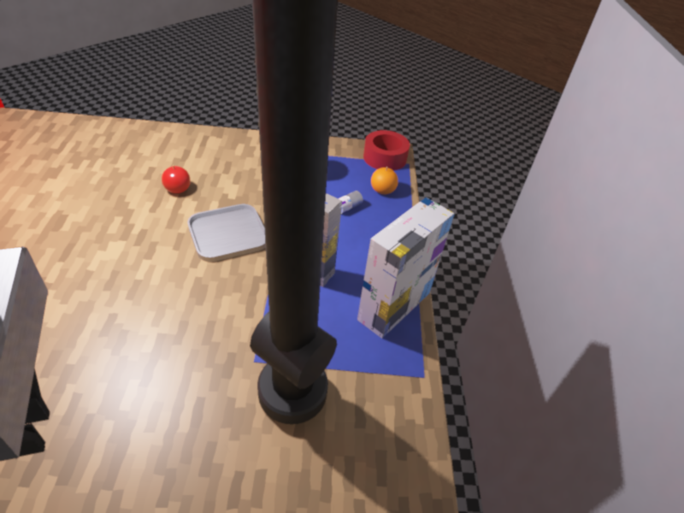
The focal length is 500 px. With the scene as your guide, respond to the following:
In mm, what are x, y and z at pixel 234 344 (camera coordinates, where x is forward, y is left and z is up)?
(865, 186, -152)

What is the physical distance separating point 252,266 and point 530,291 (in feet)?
2.583

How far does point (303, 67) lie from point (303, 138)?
0.207 feet

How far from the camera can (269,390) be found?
0.769 meters

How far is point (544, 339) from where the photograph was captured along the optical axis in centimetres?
125.7

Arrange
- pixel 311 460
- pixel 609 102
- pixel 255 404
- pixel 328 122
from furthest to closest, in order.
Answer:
pixel 609 102 > pixel 255 404 > pixel 311 460 > pixel 328 122

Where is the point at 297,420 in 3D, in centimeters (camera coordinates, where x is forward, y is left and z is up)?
(75.8, 6.8, -24.9)

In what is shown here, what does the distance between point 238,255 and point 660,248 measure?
2.525ft

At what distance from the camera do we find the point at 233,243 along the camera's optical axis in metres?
1.035

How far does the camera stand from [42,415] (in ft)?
1.273

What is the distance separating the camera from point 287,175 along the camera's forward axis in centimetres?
45.9

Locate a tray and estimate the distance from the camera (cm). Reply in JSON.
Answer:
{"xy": [227, 232], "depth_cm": 105.5}

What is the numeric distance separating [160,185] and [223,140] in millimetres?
234

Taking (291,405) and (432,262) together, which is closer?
(291,405)

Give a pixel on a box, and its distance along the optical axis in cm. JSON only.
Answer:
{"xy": [403, 265], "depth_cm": 77.7}

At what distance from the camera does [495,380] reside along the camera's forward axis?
157.3cm

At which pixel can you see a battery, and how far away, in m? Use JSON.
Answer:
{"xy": [350, 201], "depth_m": 1.123}

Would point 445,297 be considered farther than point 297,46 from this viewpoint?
Yes

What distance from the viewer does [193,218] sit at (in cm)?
107.3

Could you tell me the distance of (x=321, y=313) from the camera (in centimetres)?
92.7
